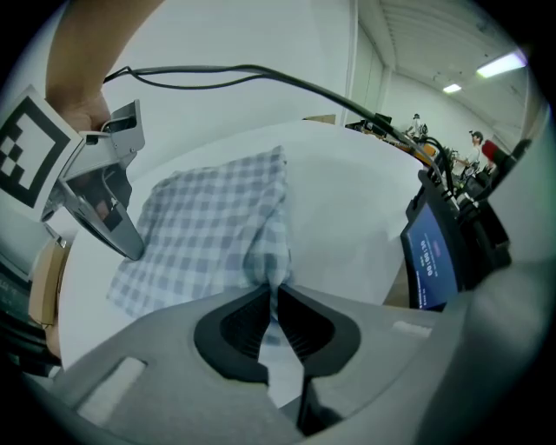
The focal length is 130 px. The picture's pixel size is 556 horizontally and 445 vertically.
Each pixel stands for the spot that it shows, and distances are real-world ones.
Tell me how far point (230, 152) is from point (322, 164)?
24.9 cm

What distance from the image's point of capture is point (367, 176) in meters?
0.233

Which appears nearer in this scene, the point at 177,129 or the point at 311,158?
the point at 311,158

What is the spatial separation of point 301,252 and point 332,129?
56.0 centimetres

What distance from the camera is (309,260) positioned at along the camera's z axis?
136 millimetres

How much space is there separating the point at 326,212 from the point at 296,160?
162 millimetres

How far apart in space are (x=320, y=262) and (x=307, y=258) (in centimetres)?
1.4

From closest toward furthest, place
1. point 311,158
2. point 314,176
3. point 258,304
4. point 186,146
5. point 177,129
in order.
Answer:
point 258,304 < point 314,176 < point 311,158 < point 177,129 < point 186,146

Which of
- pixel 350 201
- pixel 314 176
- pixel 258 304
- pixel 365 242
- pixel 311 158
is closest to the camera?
pixel 258 304

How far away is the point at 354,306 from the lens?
0.063 m

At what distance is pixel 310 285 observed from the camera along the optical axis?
0.391 ft

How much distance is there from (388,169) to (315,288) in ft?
1.123

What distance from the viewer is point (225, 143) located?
38.7 cm

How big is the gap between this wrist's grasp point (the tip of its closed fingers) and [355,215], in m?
0.136

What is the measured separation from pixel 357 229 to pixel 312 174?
0.135 m

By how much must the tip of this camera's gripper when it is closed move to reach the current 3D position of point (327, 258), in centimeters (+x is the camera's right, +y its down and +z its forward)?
(4.9, -1.2, 2.6)

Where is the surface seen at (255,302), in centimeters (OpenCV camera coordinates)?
(-1.4, 5.7, 8.2)

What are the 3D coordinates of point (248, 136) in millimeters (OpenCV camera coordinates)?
(-97, -307, 420)

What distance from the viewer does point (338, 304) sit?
0.067 metres

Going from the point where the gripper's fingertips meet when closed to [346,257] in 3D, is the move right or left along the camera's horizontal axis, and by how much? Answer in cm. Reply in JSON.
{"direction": "right", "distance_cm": 7.1}

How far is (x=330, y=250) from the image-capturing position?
0.141m

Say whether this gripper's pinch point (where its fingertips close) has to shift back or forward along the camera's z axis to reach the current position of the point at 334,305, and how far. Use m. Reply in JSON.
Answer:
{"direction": "back", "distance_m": 0.043}

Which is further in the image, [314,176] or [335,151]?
[335,151]

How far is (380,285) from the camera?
11.2 centimetres

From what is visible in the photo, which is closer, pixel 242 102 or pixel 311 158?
pixel 311 158

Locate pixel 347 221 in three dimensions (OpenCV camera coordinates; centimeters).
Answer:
(9.8, 0.0, 16.5)

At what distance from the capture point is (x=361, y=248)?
0.140 metres
